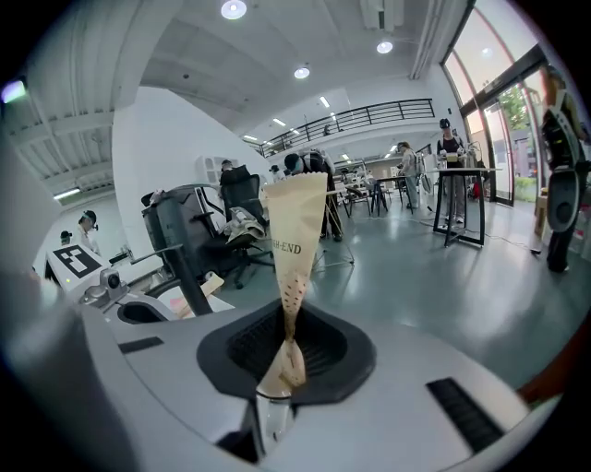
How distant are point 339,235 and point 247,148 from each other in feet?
11.741

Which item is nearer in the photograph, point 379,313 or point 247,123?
point 379,313

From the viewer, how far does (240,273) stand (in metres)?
1.299

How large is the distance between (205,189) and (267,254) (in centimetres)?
107.5

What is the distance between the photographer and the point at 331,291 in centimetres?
95.7

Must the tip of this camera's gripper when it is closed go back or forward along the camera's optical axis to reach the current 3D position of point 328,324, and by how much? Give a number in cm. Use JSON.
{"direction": "back", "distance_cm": 4.1}

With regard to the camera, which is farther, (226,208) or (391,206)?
(391,206)

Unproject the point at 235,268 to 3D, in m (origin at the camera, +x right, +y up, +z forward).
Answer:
(-0.731, -0.435, 1.597)

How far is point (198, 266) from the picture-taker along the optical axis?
3.978ft

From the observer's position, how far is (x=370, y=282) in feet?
3.072

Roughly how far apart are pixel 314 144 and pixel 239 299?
5.773m

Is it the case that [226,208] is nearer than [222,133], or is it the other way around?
[226,208]

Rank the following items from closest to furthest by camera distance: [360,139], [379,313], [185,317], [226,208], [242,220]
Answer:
[185,317] → [379,313] → [242,220] → [226,208] → [360,139]

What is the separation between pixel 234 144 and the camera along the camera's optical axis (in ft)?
10.240

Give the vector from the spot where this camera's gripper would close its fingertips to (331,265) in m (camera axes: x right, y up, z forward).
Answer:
(0.348, -0.260, 1.178)

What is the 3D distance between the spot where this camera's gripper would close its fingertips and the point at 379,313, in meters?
0.854

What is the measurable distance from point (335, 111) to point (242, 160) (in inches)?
184.23

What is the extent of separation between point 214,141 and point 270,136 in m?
4.619

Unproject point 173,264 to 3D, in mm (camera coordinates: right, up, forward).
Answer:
(-230, -59, 212)

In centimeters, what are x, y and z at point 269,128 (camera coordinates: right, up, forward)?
(-129.6, 525.0, 598.6)

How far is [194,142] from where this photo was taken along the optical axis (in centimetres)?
223.3

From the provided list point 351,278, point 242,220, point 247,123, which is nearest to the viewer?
point 351,278

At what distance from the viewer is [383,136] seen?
3.935 m

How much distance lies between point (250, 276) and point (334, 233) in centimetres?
118.2

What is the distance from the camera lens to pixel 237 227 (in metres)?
1.184

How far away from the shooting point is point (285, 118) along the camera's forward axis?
5417mm

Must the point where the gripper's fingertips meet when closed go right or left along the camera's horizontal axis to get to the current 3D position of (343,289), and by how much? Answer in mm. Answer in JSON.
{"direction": "right", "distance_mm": 358}
